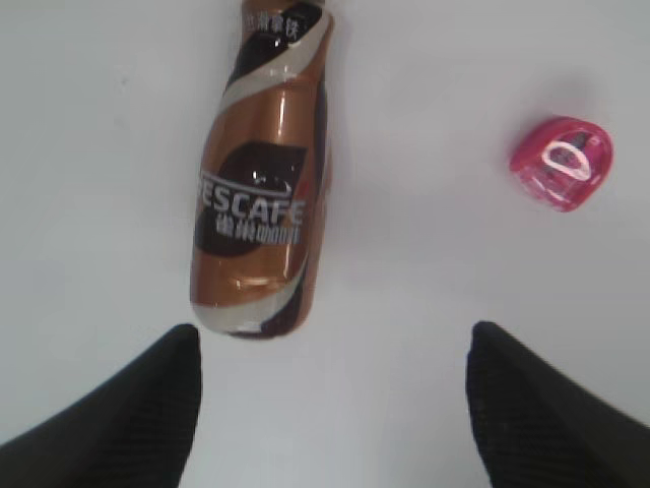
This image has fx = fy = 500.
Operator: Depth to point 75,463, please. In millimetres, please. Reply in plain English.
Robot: 66 millimetres.
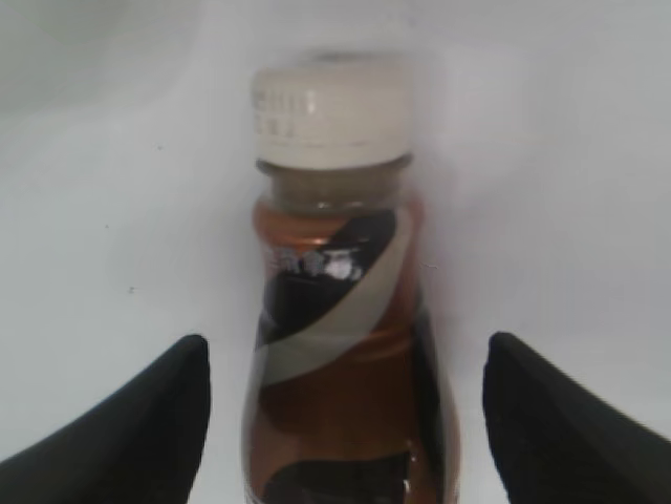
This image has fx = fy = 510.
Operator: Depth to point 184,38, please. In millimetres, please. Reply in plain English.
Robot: 132 millimetres.
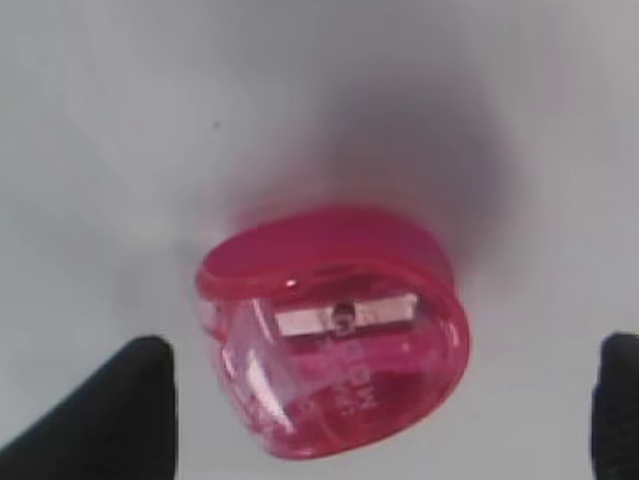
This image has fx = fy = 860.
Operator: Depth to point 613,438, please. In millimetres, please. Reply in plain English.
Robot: 110 millimetres.
